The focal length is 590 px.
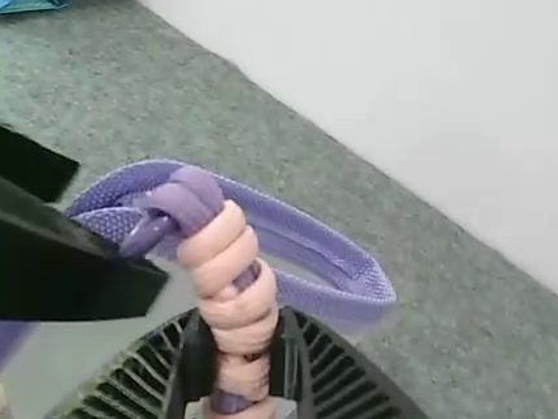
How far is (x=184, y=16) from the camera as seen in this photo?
24.02 inches

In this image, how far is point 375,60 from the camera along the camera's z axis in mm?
519

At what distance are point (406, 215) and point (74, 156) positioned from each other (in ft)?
0.934

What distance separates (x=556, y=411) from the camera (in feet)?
1.409

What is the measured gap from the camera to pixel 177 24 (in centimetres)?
61.9

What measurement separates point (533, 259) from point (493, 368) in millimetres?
124

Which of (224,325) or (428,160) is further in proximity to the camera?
(428,160)

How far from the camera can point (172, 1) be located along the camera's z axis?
610mm

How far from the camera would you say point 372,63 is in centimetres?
52.1

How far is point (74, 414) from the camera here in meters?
0.091

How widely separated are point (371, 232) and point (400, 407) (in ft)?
1.351

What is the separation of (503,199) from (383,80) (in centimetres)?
14.7

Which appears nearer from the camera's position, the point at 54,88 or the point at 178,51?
the point at 54,88

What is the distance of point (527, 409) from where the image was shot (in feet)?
1.389

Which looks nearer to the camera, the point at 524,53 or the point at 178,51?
the point at 524,53

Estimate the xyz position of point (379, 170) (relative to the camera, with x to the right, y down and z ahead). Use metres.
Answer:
(0.095, -0.037, 0.558)

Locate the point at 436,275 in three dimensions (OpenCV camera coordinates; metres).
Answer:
(0.130, 0.055, 0.487)
